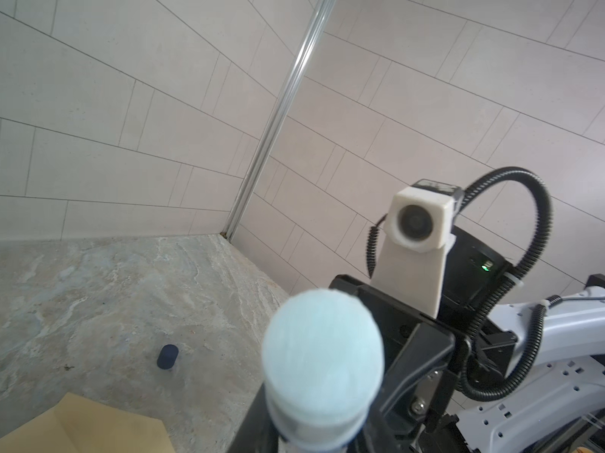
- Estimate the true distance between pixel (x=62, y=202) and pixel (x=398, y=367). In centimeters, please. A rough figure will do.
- 66 centimeters
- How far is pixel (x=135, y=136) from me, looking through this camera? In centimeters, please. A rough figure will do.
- 57 centimeters
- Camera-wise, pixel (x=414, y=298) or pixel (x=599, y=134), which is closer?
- pixel (x=414, y=298)
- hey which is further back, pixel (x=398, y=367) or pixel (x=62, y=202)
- pixel (x=62, y=202)
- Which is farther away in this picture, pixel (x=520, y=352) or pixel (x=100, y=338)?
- pixel (x=100, y=338)
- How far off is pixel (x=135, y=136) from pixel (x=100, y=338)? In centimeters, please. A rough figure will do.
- 39 centimeters
